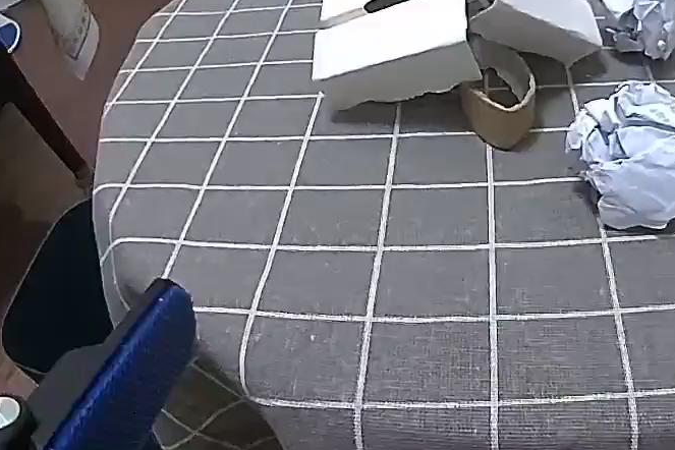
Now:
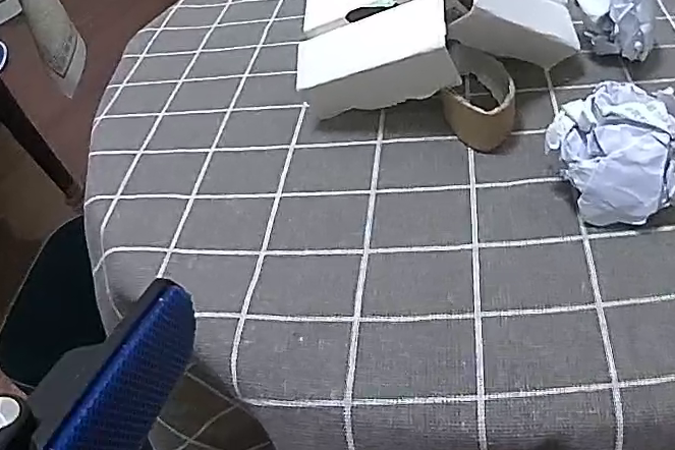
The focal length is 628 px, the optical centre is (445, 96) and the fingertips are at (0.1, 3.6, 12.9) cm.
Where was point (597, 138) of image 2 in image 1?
[619, 139]
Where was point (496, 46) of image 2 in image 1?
[517, 40]
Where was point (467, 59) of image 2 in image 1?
[488, 53]
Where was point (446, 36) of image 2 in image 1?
[467, 29]
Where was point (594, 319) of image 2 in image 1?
[611, 325]
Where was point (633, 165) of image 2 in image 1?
[656, 168]
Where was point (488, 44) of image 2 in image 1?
[509, 38]
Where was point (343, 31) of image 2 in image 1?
[361, 21]
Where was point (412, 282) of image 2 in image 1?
[427, 282]
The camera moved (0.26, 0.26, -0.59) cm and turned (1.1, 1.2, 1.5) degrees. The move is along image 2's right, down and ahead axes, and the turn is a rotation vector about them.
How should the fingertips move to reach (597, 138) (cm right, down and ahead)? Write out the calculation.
In image 1: (619, 139)
Lens distortion: small
Without the rotation = (619, 139) rotated by (-1.1, -1.2, -1.5) degrees = (606, 146)
Disparity in x = 606 − 597 = 9 px, too small to triangulate
Estimated depth ≈ 22.1 cm
Right of the camera ≈ 5.5 cm
Down from the camera ≈ 1.5 cm
From the fingertips = (right, down, depth) − fingertips = (5.5, 1.5, 22.1) − (0.1, 3.6, 12.9) = (5.4, -2.1, 9.2) cm
Would closing now pinch that exact spot? no
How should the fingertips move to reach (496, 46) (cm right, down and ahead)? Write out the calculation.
In image 1: (517, 40)
Lens distortion: small
Without the rotation = (517, 40) rotated by (-1.1, -1.2, -1.5) degrees = (502, 51)
Disparity in x = 502 − 496 = 6 px, too small to triangulate
Estimated depth ≈ 29.2 cm
Right of the camera = (x − centre x) × depth / focal length = (496 − 445) × 29.2 / 628 = 2.4 cm
Down from the camera = (y − centre y) × depth / focal length = (46 − 96) × 29.2 / 628 = -2.3 cm
From the fingertips = (right, down, depth) − fingertips = (2.4, -2.3, 29.2) − (0.1, 3.6, 12.9) = (2.3, -5.9, 16.3) cm
Would closing now pinch that exact spot? no
